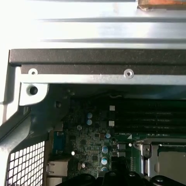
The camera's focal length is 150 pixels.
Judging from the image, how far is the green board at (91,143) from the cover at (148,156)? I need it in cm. About 8.0 centimeters
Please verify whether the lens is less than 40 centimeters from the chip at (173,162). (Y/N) Y
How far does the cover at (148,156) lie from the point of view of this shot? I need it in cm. About 20.5 centimeters
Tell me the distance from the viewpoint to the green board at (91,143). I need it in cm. About 21.8 centimeters
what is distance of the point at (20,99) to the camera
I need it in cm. About 8.3 centimeters
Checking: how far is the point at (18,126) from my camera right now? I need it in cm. About 9.4 centimeters
